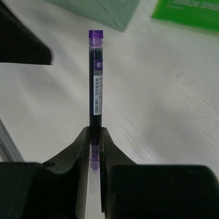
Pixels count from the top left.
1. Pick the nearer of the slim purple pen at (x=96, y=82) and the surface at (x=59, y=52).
Looking at the slim purple pen at (x=96, y=82) and the surface at (x=59, y=52), the camera sits closer to the slim purple pen at (x=96, y=82).
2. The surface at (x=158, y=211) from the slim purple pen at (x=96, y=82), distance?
The slim purple pen at (x=96, y=82) lies at a distance from the surface at (x=158, y=211) of about 4.1 inches.
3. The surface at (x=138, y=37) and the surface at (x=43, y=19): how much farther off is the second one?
The front-to-back separation from the surface at (x=138, y=37) back to the surface at (x=43, y=19) is 2.5 inches.
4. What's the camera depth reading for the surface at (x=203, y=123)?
The depth of the surface at (x=203, y=123) is 8.5 inches.
